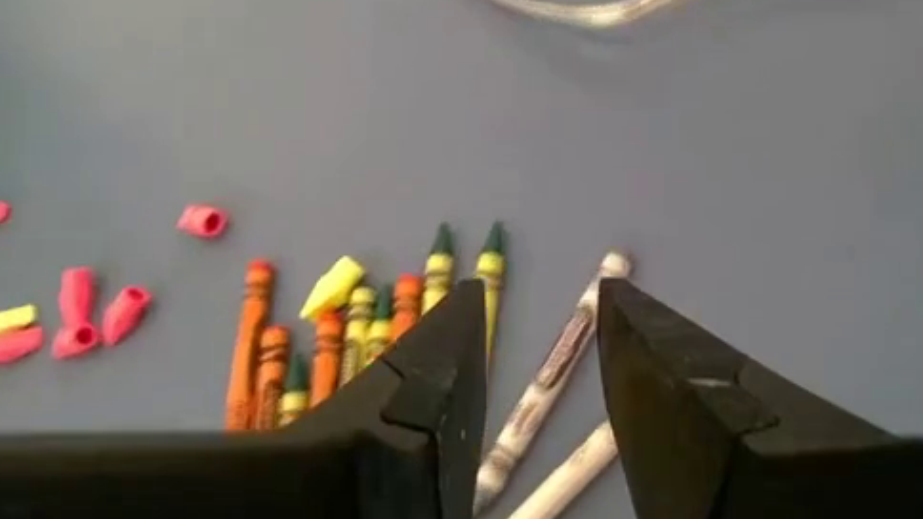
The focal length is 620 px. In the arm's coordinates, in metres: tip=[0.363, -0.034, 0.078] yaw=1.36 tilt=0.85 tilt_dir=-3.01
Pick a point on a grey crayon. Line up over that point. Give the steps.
Grey crayon: at (548, 380)
Spot straight below the gripper: (630, 381)
Offset right in the picture ≈ -0.024 m
Offset up in the picture ≈ 0.001 m
Picture right, in the arm's axes = (cos(yaw), sin(yaw)) = (cos(1.36), sin(1.36)) = (0.209, 0.978)
Picture up, in the arm's axes = (-sin(yaw), cos(yaw)) = (-0.978, 0.209)
Move = offset right × picture right + offset up × picture up = -0.024 × (0.209, 0.978) + 0.001 × (-0.978, 0.209) = (-0.006, -0.023) m
Target = tip + move = (0.363, -0.034) + (-0.006, -0.023) = (0.357, -0.057) m
Length of the move = √((-0.006)² + (-0.023)²) = 0.024 m
Already lined up (within 0.02 m)? 0.024 ≥ 0.02, so no
